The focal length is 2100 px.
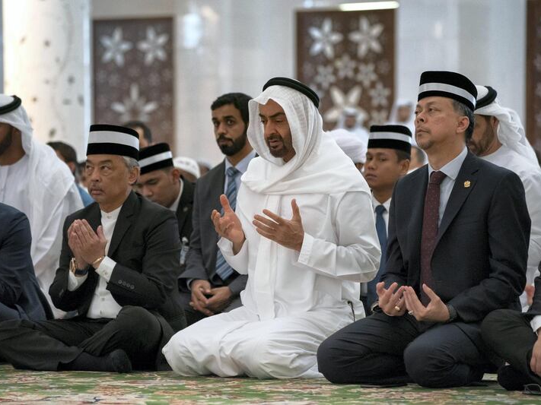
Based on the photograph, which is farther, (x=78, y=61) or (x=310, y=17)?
(x=310, y=17)

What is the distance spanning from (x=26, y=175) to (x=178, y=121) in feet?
40.5

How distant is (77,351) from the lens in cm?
949

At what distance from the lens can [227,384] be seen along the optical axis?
334 inches

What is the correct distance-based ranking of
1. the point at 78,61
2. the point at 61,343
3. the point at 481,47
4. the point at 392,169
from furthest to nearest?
1. the point at 481,47
2. the point at 78,61
3. the point at 392,169
4. the point at 61,343

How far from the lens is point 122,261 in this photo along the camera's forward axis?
9854 millimetres

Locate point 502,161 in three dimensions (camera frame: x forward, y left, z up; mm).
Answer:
(10418, -1153, 204)

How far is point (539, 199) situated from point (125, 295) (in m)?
2.10

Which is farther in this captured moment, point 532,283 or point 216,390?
point 532,283

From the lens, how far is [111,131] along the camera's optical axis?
994 cm

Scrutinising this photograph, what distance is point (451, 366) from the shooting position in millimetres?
8037

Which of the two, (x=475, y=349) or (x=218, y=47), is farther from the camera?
(x=218, y=47)

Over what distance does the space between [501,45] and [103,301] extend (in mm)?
14003

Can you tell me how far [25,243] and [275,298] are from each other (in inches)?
61.7

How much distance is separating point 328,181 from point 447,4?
14.2 metres

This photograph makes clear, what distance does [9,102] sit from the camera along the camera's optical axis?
12.3 metres

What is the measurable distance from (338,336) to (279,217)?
22.9 inches

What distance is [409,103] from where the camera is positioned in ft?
74.5

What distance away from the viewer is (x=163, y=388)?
815cm

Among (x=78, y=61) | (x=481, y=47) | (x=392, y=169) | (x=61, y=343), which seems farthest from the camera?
(x=481, y=47)

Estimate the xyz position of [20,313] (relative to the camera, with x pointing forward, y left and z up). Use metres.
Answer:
(10.32, 1.23, -0.55)

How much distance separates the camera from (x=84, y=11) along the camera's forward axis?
1581 cm

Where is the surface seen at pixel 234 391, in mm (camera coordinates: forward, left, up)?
(8016, 137, -725)
